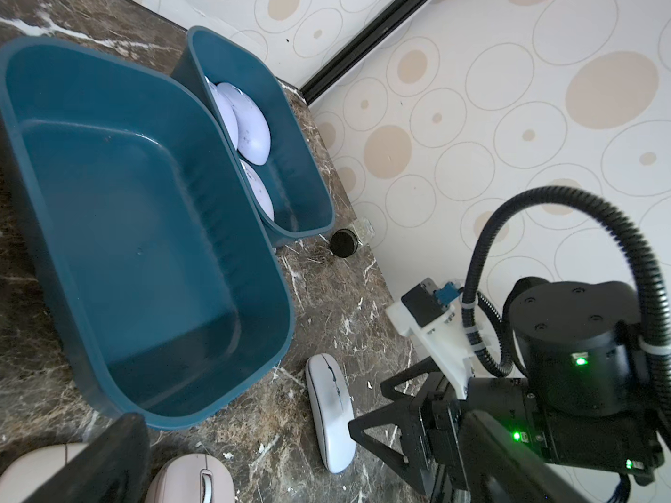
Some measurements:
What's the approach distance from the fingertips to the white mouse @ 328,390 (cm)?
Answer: About 18 cm.
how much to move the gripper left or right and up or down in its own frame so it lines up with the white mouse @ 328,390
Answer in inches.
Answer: Go 1 in right and 8 in down.
